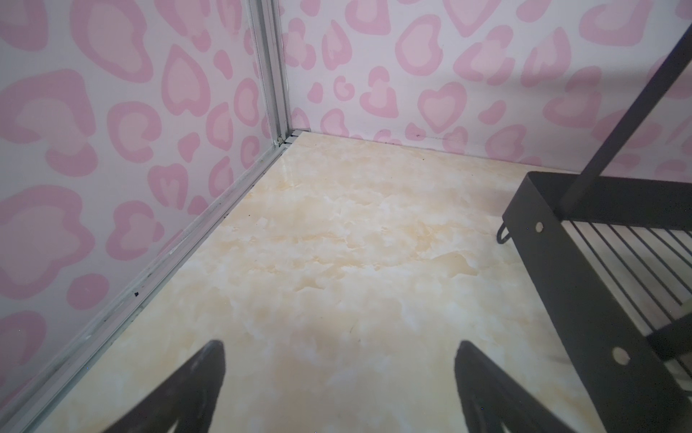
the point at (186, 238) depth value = 33.2 centimeters
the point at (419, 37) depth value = 35.5 centimeters
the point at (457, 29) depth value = 33.7 centimeters
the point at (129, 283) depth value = 28.3 centimeters
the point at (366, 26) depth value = 36.7 centimeters
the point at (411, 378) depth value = 17.6 centimeters
